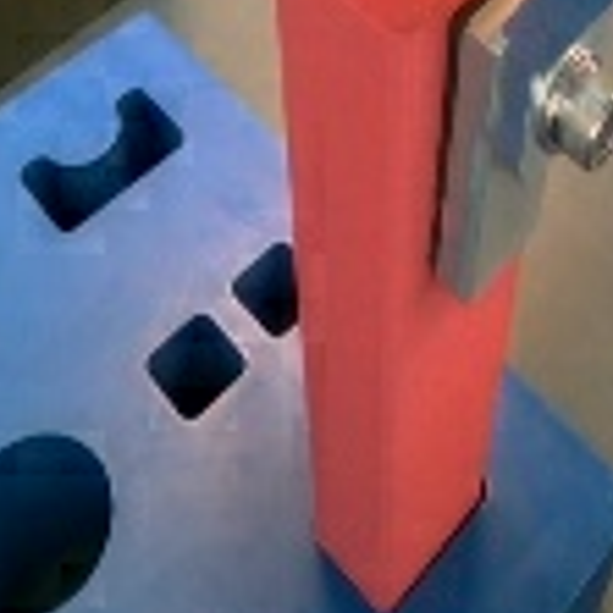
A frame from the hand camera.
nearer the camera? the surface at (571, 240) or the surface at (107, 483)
the surface at (107, 483)
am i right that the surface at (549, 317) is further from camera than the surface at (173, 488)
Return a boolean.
true
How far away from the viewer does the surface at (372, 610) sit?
215 mm
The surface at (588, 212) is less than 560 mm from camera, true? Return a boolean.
true
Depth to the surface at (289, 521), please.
228 mm
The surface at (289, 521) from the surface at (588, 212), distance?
181 mm
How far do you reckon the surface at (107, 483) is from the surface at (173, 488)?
22 mm
